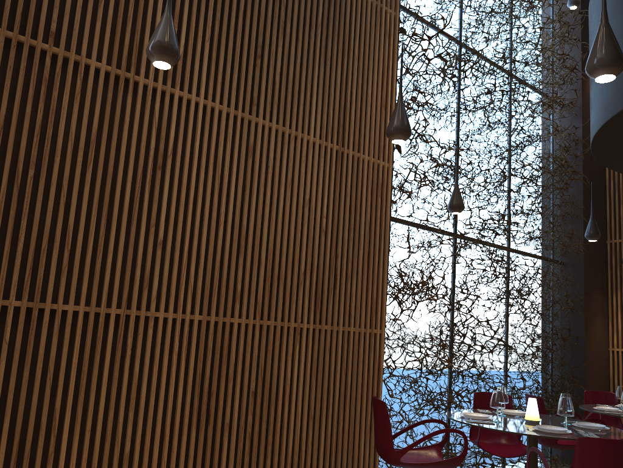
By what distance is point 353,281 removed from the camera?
5.80m

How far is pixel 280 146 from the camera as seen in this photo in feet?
17.5

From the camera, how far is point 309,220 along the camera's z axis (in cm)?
552

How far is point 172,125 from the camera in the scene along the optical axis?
463cm

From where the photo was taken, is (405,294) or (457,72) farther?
(457,72)

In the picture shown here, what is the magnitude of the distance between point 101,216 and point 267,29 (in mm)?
2527

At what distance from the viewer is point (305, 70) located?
561 cm

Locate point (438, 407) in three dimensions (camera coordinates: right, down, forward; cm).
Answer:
(161, 202, 685)

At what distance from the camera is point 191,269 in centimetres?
463

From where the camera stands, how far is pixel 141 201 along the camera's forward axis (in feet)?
14.6

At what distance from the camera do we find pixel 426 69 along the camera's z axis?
7005 millimetres

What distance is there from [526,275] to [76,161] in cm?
685

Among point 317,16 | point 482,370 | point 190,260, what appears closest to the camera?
point 190,260

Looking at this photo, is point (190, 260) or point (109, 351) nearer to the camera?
point (109, 351)

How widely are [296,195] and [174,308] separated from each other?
1669mm

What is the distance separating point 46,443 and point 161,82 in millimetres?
2973

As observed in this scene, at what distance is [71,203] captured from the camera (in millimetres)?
4079

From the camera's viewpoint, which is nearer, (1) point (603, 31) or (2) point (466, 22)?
(1) point (603, 31)

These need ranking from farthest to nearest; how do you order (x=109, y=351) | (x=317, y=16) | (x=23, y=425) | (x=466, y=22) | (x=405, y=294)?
(x=466, y=22)
(x=405, y=294)
(x=317, y=16)
(x=109, y=351)
(x=23, y=425)

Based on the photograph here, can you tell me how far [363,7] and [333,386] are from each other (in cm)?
427

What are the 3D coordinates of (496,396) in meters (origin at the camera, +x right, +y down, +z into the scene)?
(1.78, 1.43, 5.21)

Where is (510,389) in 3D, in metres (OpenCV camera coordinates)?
(3.04, 2.15, 8.26)

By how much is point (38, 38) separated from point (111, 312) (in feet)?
6.97
